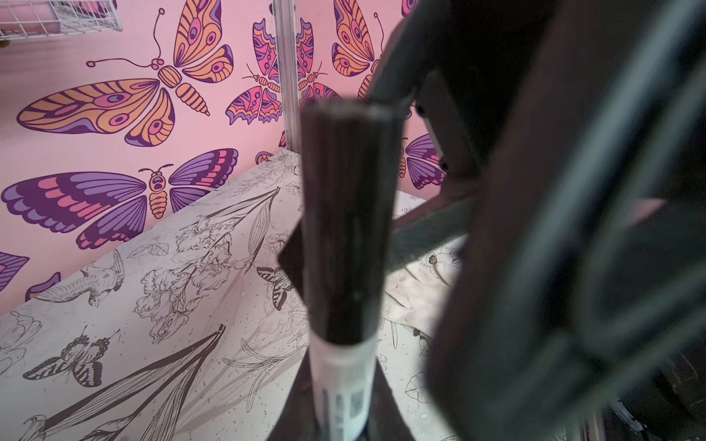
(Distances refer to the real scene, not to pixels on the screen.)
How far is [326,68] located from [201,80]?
11.35 inches

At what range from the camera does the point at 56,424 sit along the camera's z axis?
0.891 feet

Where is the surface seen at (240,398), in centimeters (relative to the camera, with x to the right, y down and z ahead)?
(-11.8, 20.6, 29.7)

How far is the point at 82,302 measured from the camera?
376 millimetres

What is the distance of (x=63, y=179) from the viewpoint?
1.243 feet

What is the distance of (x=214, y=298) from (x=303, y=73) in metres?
0.561

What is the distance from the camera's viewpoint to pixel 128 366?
317 millimetres

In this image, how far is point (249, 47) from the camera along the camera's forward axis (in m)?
0.570

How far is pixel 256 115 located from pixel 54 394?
1.917ft

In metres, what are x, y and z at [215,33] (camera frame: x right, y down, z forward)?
(-0.247, -0.342, 0.498)

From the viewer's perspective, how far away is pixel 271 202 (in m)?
0.574

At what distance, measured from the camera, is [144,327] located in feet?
1.161

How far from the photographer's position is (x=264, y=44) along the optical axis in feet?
1.974

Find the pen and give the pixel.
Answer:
(344, 385)

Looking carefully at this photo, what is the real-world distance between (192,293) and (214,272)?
0.044 m

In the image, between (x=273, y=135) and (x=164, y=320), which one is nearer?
(x=164, y=320)

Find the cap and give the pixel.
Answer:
(346, 229)

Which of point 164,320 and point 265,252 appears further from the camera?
point 265,252
